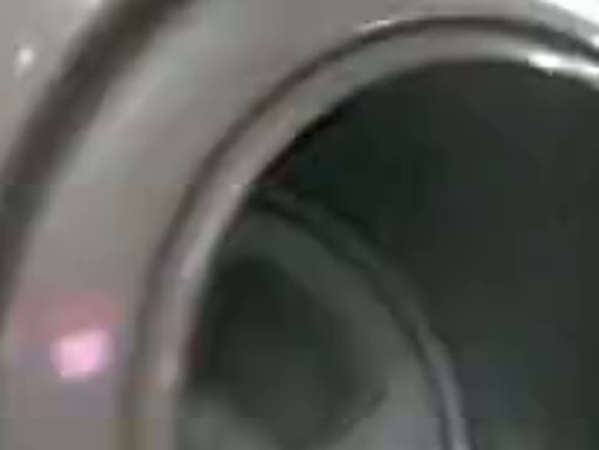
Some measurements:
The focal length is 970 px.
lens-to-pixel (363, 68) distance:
17.7 inches.
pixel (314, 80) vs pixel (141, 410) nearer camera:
Pixel (141, 410).
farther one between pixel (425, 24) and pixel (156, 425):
Pixel (425, 24).
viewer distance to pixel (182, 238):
15.6 inches.
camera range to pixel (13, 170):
14.7 inches.
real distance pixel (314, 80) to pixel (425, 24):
2.6 inches.
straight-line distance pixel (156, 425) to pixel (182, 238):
2.9 inches.
